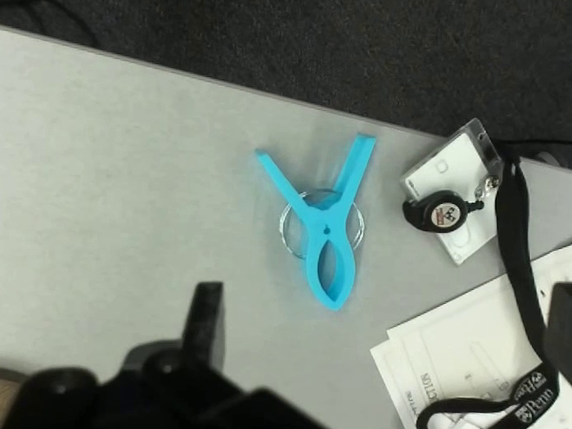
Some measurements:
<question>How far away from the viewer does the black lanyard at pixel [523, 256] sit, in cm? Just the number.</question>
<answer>43.9</answer>
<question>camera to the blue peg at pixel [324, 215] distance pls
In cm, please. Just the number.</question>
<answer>40.4</answer>
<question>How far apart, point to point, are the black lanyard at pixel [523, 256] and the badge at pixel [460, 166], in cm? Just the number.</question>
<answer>8.4</answer>
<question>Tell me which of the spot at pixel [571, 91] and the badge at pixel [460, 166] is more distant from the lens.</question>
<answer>spot at pixel [571, 91]</answer>
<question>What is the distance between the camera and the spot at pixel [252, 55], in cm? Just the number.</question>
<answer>112.7</answer>
